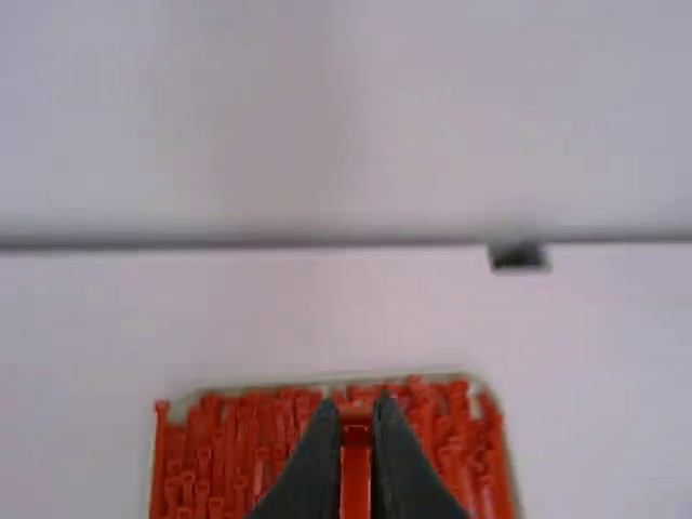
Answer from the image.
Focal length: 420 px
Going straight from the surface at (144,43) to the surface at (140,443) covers 25.6 cm.
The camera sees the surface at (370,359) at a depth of 35.1 cm.
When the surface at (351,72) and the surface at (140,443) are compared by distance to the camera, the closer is the surface at (351,72).
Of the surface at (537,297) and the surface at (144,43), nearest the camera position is the surface at (144,43).
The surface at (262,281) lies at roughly 36.5 cm from the camera.
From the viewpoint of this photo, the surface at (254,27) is 21.9 cm away.
